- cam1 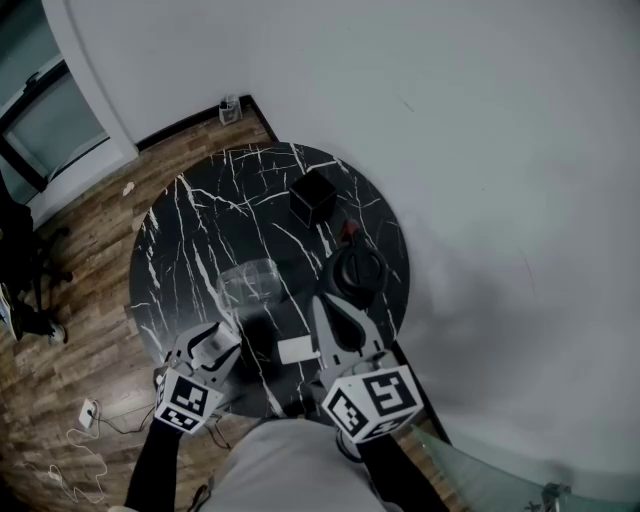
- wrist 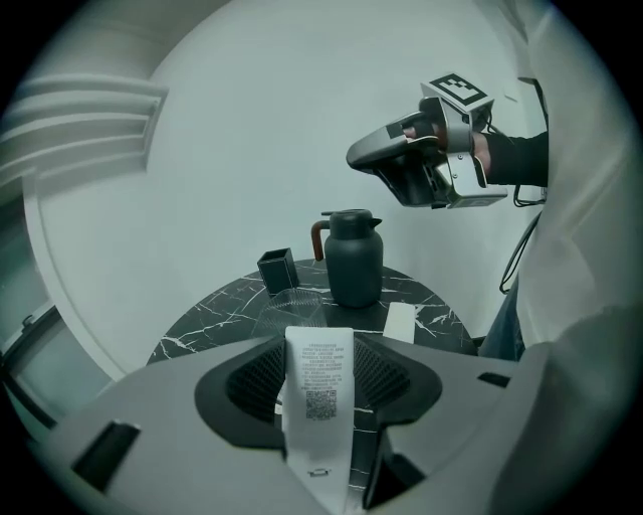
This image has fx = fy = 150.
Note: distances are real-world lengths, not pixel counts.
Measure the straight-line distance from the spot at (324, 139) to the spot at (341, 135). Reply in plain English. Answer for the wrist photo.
As the crow flies, the spot at (324, 139) to the spot at (341, 135) is 6.4 cm.
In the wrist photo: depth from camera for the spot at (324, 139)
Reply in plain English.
The photo places the spot at (324, 139) at a depth of 47.3 cm.
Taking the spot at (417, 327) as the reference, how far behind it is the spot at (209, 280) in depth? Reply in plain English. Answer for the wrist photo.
Seen from the camera, the spot at (209, 280) lies further off than the spot at (417, 327) by about 67.5 cm.
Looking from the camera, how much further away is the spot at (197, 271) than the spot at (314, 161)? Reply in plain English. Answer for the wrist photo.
Measured from the camera, the spot at (197, 271) sits behind the spot at (314, 161) by 42.8 cm.
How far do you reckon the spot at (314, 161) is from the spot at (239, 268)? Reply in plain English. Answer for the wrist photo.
The direct distance between the spot at (314, 161) and the spot at (239, 268) works out to 68.4 cm.
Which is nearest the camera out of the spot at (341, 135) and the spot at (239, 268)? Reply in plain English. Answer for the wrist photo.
When the spot at (341, 135) and the spot at (239, 268) are compared by distance to the camera, the closer is the spot at (341, 135).
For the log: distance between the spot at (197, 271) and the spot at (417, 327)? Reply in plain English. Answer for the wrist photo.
Between the spot at (197, 271) and the spot at (417, 327), the distance is 130.0 cm.
